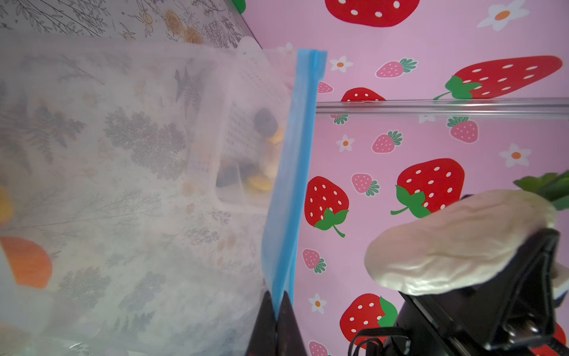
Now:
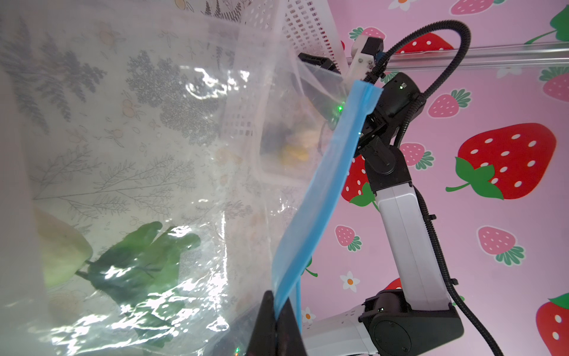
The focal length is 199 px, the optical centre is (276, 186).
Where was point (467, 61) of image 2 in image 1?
[397, 110]
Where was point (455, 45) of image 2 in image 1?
[386, 98]
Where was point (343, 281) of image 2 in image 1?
[311, 303]
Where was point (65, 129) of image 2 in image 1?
[47, 170]
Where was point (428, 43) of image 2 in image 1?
[366, 95]
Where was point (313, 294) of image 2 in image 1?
hidden
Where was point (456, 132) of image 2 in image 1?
[394, 165]
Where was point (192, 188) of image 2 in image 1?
[158, 217]
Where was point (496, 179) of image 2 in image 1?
[427, 203]
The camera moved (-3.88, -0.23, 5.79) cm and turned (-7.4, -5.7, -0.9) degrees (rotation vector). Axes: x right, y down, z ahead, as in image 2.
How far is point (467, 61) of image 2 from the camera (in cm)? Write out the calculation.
Same point in image 1: (397, 110)
Lens distortion: small, but non-square pixels can throw off triangulation
Depth ≈ 52.7 cm
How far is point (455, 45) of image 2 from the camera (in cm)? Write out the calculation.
Same point in image 1: (386, 98)
Lens distortion: small, but non-square pixels can throw off triangulation
Depth ≈ 52.3 cm
